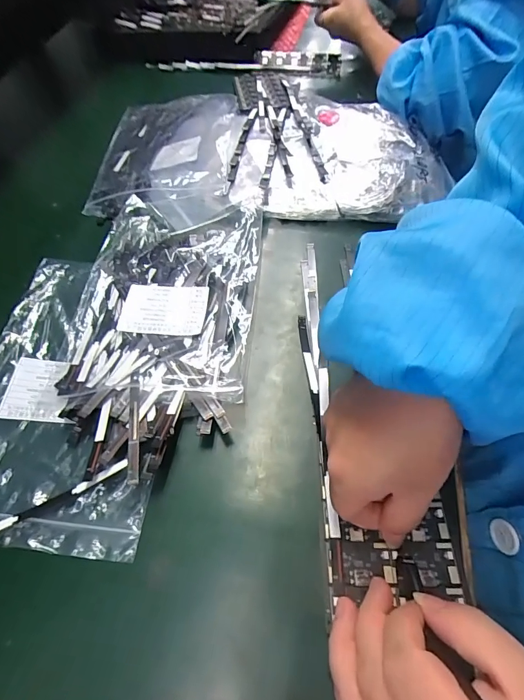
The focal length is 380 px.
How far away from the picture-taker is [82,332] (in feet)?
1.049

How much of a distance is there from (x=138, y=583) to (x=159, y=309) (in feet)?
0.653

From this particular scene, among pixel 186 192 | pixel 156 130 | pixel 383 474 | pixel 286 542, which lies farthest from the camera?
pixel 156 130

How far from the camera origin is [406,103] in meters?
0.440

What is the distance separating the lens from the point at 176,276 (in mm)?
342

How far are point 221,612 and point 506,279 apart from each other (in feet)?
0.731

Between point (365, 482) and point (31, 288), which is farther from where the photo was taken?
point (31, 288)

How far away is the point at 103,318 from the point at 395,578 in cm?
28.6

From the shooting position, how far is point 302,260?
1.166 ft

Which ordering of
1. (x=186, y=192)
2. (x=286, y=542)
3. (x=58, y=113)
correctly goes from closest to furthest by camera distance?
(x=286, y=542)
(x=186, y=192)
(x=58, y=113)

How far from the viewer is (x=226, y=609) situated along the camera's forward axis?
21.4cm

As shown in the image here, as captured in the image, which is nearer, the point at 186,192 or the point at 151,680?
the point at 151,680

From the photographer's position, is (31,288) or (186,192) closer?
(31,288)

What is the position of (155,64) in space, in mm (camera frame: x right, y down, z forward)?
(-171, -457, 609)

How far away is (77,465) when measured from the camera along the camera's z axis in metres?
0.259

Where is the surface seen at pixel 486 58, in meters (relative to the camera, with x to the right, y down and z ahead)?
(0.230, -0.298, 0.388)

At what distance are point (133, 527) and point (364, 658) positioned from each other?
14.4 centimetres

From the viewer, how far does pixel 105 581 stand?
22.0 centimetres

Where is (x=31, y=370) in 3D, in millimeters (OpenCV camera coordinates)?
(-182, 16, 300)

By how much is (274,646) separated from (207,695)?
3.9cm

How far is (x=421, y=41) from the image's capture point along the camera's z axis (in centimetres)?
42.0

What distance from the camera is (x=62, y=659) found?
0.200m

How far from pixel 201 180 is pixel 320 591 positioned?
0.379 meters
